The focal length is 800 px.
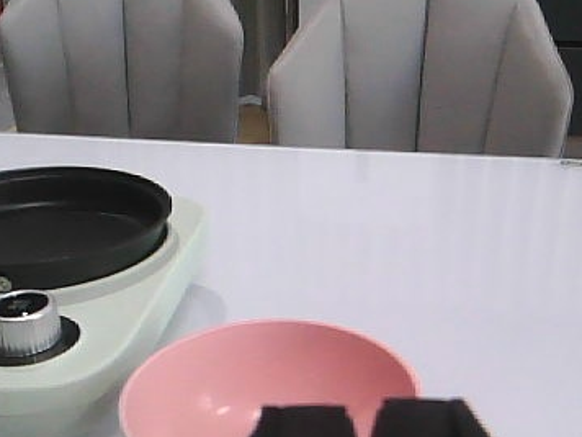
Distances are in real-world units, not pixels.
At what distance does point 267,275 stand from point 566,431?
25.7 cm

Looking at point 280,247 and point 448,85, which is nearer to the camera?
point 280,247

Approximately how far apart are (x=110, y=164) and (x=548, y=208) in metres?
0.444

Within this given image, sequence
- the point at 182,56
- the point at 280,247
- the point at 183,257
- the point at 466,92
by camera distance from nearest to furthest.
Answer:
the point at 183,257 → the point at 280,247 → the point at 466,92 → the point at 182,56

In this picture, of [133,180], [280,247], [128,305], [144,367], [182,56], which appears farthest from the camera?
[182,56]

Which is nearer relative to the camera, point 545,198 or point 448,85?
point 545,198

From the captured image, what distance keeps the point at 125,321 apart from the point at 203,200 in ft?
1.134

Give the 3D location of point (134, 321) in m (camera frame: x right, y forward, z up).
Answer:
(-0.080, 0.419, -0.053)

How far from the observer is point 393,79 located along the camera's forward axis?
1.351 meters

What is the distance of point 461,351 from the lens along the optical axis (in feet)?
1.664

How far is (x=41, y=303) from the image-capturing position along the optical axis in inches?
15.53

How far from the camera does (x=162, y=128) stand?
184.7cm

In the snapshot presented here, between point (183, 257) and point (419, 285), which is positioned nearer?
point (183, 257)

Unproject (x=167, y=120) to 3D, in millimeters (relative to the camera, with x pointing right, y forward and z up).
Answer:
(-275, 1839, 219)

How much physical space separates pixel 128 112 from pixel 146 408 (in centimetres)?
155.3

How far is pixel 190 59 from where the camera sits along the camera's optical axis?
177.1 cm

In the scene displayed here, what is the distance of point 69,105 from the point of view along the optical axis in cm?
178.6

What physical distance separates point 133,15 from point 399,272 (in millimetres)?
1352

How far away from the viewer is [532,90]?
4.016ft

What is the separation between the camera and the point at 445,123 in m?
1.336

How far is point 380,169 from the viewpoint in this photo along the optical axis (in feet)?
2.795

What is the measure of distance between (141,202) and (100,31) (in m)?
1.334

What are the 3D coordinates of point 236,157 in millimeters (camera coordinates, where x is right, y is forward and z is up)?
(-59, 882, 66)
